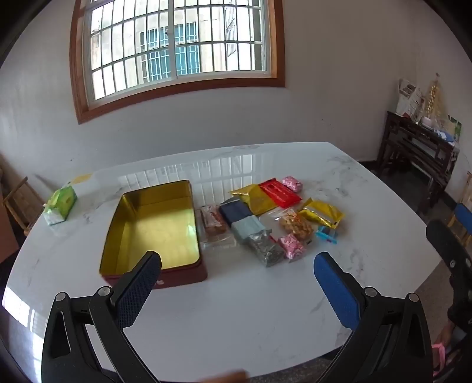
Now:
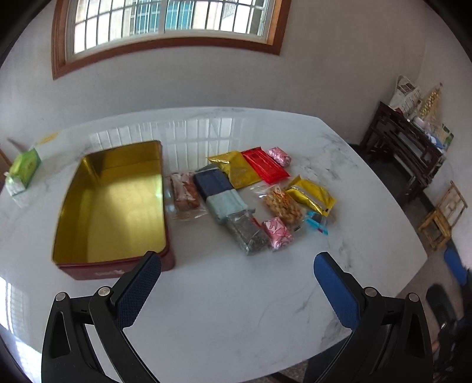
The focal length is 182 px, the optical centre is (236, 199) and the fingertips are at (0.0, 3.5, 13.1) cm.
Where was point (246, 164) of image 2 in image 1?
[263, 194]
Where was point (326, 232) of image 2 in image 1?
[335, 242]
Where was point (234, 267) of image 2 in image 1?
[256, 277]
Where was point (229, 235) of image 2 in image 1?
[251, 252]
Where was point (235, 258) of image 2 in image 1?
[257, 269]
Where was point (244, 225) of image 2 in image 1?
[262, 241]
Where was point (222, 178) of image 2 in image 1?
[243, 207]
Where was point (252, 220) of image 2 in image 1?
[269, 237]
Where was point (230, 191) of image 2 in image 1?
[250, 217]
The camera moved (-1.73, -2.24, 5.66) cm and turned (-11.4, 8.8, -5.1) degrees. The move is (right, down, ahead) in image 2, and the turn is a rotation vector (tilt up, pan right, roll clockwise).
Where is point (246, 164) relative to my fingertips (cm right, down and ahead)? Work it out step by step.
Same point in image 1: (263, 194)
Lens distortion: small
Without the rotation = (263, 194) rotated by (11.4, -8.8, 5.1) degrees = (237, 159)
Parallax in x = 237 - 246 = -9 px, too small to triangulate
Depth ≈ 35.2 cm
Right of the camera = (x - centre x) * depth / focal length = (246 - 236) * 35.2 / 182 = 1.9 cm
Down from the camera = (y - centre y) * depth / focal length = (164 - 199) * 35.2 / 182 = -6.8 cm
From the fingertips = (right, down, depth) - fingertips = (1.9, -6.8, 35.2) - (0.0, 3.5, 13.1) = (1.9, -10.3, 22.1) cm
Is that point where the fingertips would close? no
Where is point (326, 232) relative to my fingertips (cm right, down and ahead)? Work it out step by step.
Same point in image 1: (335, 242)
Lens distortion: too large to triangulate
Depth ≈ 25.4 cm
Right of the camera ≈ 14.0 cm
Down from the camera ≈ 5.1 cm
From the fingertips = (right, down, depth) - fingertips = (14.0, 5.1, 25.4) - (0.0, 3.5, 13.1) = (14.0, 1.6, 12.3) cm
Is that point where the fingertips would close? no
